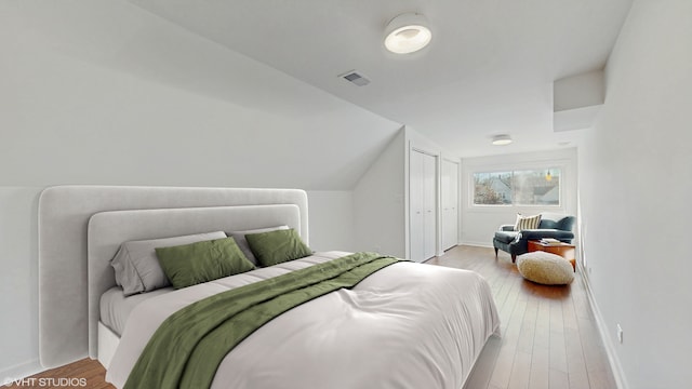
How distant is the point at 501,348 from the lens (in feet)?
7.47

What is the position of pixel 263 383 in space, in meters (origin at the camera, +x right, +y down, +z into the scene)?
(-0.30, 0.68, 1.01)

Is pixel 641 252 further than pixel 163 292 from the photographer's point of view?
No

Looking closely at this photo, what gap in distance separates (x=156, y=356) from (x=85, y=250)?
4.61 ft

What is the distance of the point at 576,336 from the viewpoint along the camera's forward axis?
8.00 ft

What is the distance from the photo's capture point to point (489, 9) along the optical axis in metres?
1.65

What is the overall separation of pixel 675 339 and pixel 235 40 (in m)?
2.72

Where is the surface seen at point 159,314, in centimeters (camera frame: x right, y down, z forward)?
(-102, 66, 153)

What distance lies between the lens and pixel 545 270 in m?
3.71

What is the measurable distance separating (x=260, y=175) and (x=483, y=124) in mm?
3241

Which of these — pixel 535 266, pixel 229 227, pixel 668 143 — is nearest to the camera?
pixel 668 143

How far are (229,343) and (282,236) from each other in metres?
1.68

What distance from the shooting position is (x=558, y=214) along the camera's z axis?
5188mm

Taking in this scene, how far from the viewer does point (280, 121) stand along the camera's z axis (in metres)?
2.93

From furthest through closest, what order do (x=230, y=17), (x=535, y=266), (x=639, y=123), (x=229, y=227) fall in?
(x=535, y=266) → (x=229, y=227) → (x=230, y=17) → (x=639, y=123)

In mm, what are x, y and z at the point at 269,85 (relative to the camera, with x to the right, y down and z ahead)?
(-670, -955, 2467)

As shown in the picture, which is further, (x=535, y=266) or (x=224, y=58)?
(x=535, y=266)

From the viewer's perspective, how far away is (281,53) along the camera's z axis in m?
2.12

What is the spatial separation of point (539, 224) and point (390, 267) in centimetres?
436

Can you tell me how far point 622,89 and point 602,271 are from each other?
167 cm

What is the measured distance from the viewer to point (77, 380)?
76.6 inches

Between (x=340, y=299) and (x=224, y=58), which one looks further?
(x=224, y=58)

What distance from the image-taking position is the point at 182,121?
226 cm
